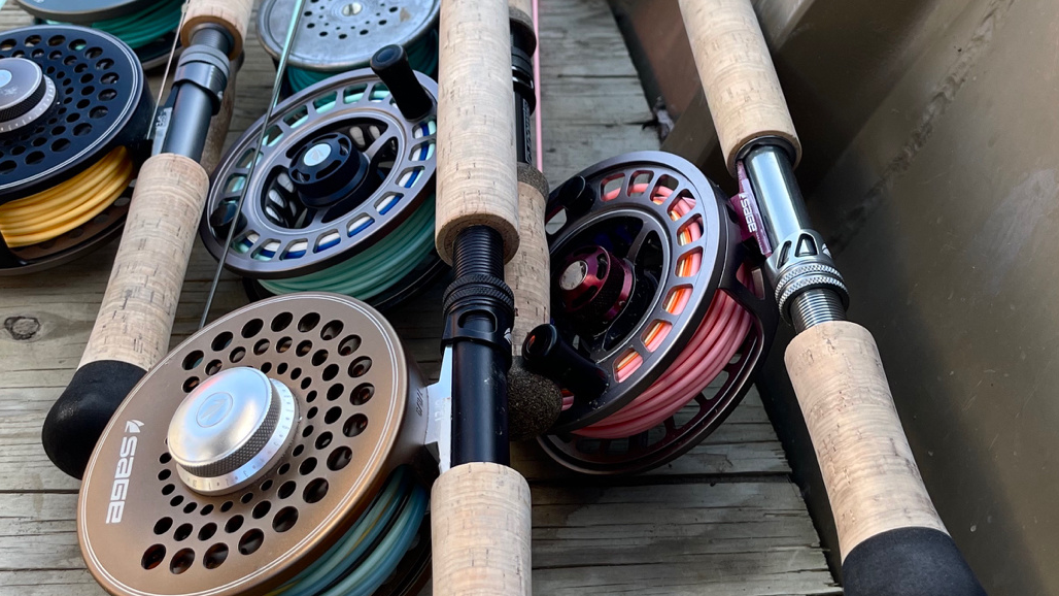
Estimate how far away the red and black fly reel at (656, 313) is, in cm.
42.3
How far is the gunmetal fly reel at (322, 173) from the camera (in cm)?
47.8
